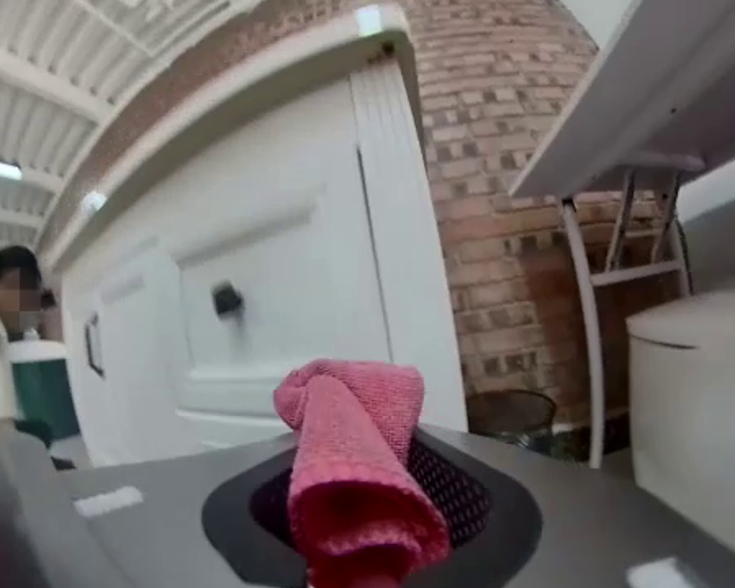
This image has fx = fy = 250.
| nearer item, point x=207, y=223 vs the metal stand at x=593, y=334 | Point x=207, y=223. |
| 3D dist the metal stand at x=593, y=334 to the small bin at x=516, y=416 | 27 cm. |
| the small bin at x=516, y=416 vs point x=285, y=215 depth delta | 25 cm. |
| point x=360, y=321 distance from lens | 21 cm. |
